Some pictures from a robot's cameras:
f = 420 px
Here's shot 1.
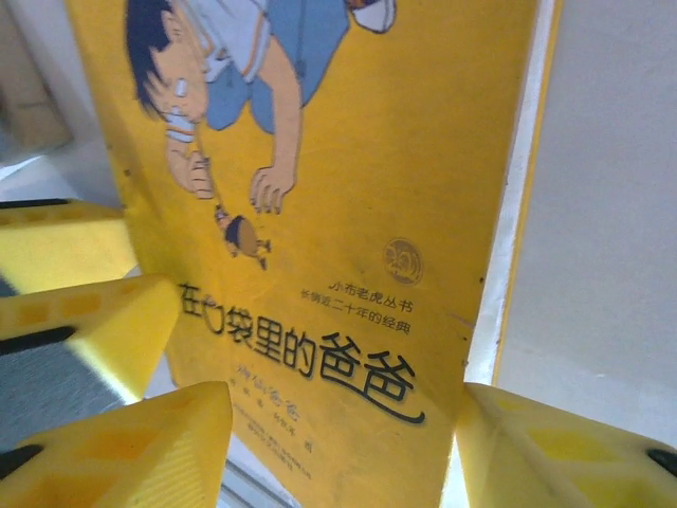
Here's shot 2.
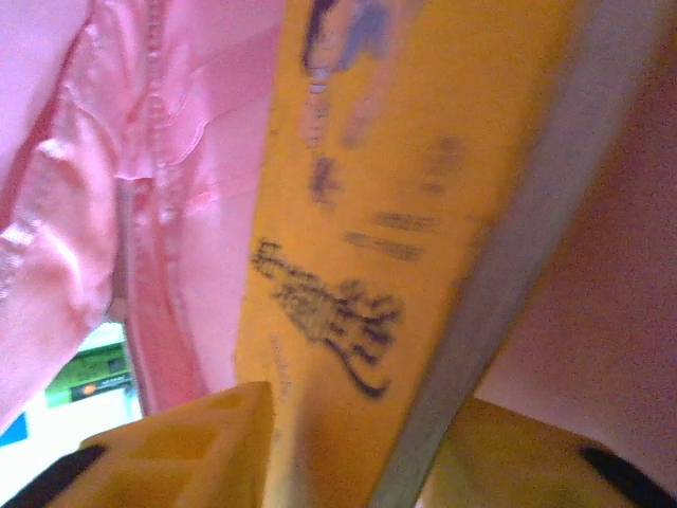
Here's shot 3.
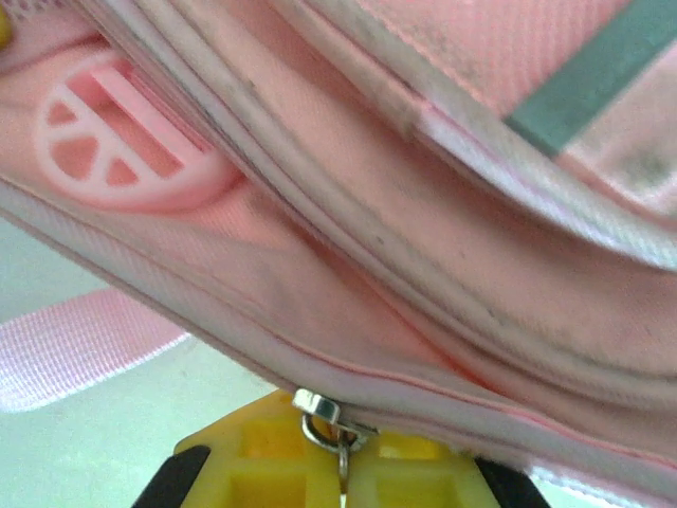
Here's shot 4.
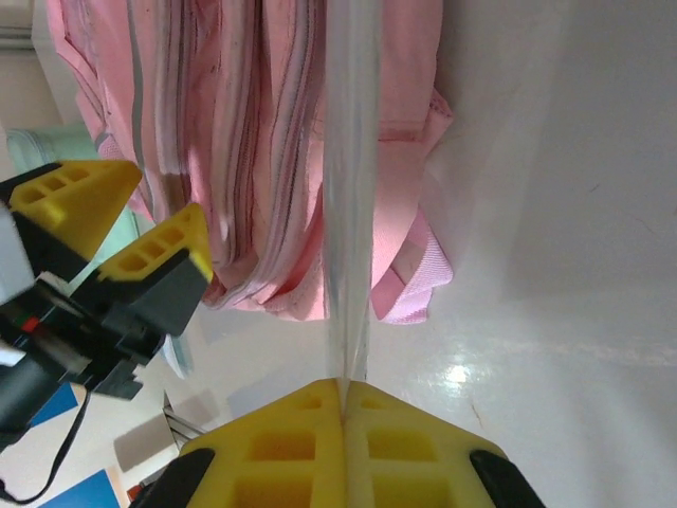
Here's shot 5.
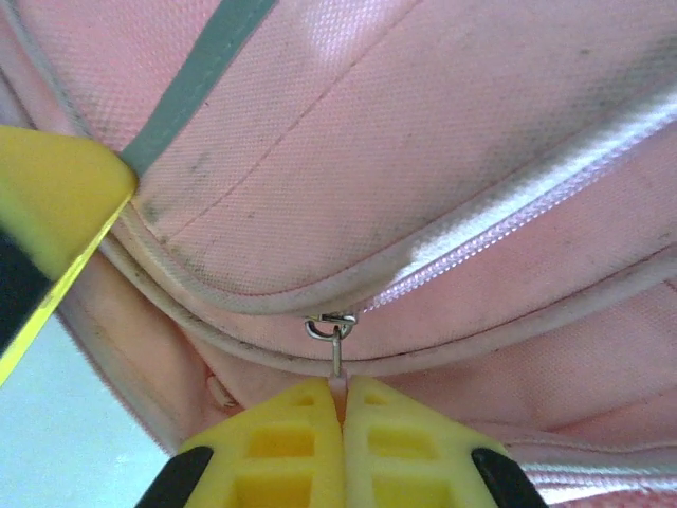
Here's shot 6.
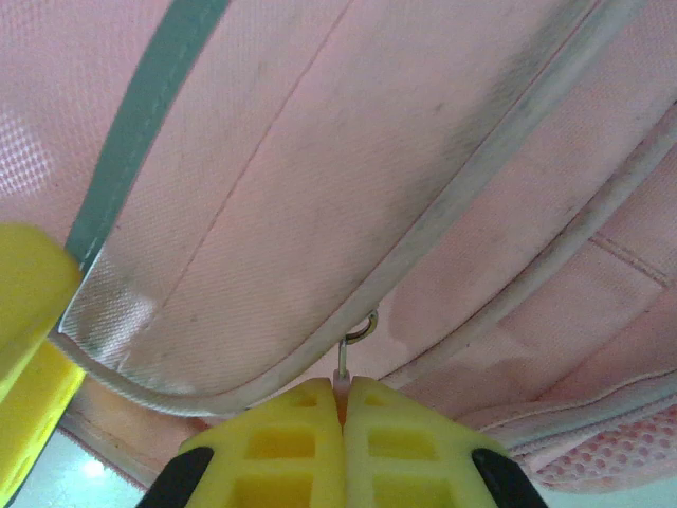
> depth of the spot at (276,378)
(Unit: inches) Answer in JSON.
{"result_in": 4.2}
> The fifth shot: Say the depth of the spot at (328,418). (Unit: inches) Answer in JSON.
{"result_in": 3.1}
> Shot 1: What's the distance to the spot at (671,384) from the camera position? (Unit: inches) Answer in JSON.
{"result_in": 3.6}
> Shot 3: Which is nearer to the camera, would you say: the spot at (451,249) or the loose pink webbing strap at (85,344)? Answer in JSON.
{"result": "spot at (451,249)"}
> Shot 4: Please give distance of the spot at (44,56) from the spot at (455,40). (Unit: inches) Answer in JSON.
{"result_in": 29.9}
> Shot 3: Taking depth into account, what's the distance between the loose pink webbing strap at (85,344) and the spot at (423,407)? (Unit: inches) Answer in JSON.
{"result_in": 4.3}
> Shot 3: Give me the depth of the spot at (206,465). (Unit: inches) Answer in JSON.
{"result_in": 2.4}
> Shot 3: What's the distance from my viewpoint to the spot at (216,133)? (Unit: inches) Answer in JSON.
{"result_in": 3.0}
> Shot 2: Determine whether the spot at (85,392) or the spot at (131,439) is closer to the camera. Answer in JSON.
{"result": "spot at (131,439)"}
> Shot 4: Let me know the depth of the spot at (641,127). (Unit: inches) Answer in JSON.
{"result_in": 5.6}
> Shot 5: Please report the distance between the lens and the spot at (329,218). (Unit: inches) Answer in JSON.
{"result_in": 4.2}
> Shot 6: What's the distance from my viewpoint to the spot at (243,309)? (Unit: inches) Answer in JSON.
{"result_in": 4.5}
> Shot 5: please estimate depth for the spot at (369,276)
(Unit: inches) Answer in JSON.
{"result_in": 4.0}
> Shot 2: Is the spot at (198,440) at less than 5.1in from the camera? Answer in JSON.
{"result": true}
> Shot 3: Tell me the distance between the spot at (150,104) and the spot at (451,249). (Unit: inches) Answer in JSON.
{"result_in": 2.5}
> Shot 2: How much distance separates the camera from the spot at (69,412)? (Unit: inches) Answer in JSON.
{"result_in": 27.1}
